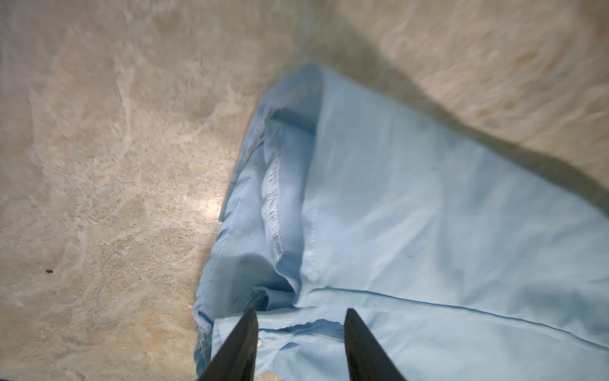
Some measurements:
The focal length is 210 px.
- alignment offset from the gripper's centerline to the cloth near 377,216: Right by 46 millimetres and up by 23 millimetres.
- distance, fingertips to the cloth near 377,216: 67 millimetres.
